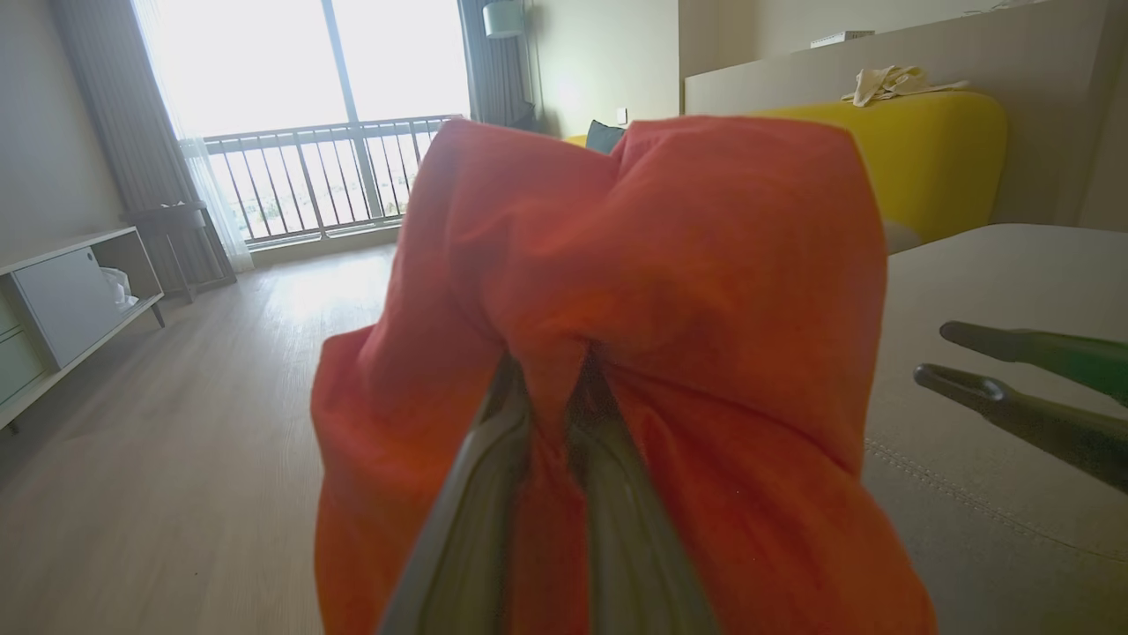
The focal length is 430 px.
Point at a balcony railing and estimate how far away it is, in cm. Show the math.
Position in the image: (315, 179)
Edge pixels: (330, 125), (340, 229)
Size in the image = sqrt((340 - 330)^2 + (229 - 125)^2) = 104 px
Physical size ≈ 71.8 cm
Depth = focal length * physical size / size in the image = 430 * 71.8 / 104 = 296.9 cm
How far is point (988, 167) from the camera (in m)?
1.001
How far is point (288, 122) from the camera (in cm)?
283.7
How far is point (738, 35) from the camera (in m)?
1.948
